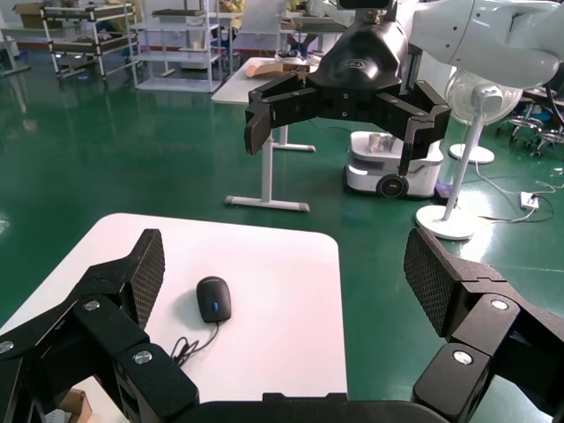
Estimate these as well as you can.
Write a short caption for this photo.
Robot grippers near a table in a workshop
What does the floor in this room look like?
It is a shiny green floor.
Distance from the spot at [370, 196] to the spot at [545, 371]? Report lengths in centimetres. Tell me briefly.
253.8 cm or so.
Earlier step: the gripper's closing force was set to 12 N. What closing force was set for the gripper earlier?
The gripper's closing force was set to 12 N.
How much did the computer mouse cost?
Can't tell from the photo
